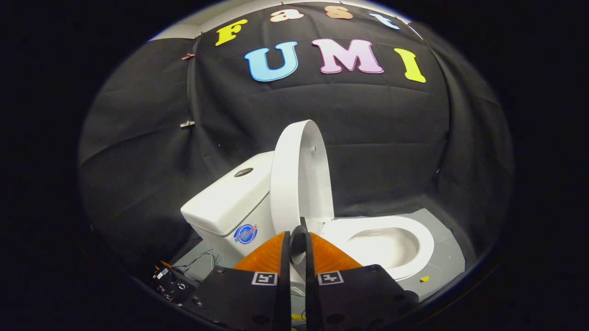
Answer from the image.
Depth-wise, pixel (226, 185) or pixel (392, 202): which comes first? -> pixel (226, 185)
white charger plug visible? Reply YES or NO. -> NO
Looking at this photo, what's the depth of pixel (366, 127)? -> approx. 74.7cm
